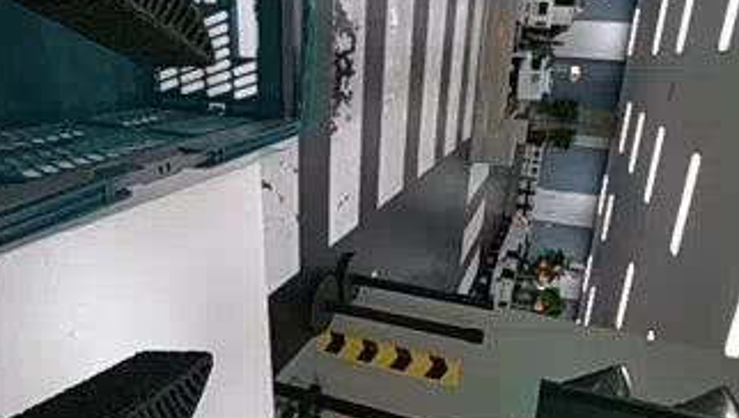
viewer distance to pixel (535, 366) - 256.4 cm
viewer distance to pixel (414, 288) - 291.7 cm
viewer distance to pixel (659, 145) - 754.6 cm
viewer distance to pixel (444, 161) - 514.9 cm
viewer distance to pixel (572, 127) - 1317.0 cm
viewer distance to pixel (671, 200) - 635.2 cm
